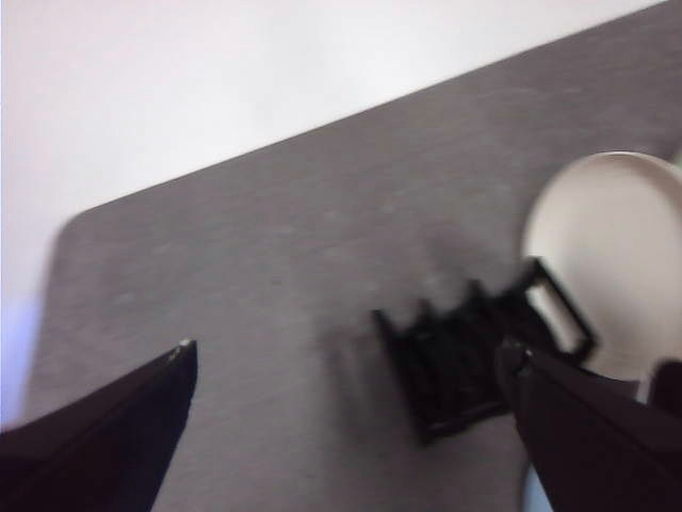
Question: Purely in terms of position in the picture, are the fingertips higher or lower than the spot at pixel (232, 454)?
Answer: The fingertips are higher in the picture.

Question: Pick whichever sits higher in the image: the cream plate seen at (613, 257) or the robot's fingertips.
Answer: The cream plate seen at (613, 257) is higher in the image.

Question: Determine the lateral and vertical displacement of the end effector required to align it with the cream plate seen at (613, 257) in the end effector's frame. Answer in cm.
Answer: Aligning the claw with the cream plate seen at (613, 257) in gripper coordinates takes 24.8 centimeters to the right and 8.9 centimeters down.

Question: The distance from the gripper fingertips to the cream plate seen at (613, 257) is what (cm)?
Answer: About 40.9 centimeters from the cream plate seen at (613, 257).

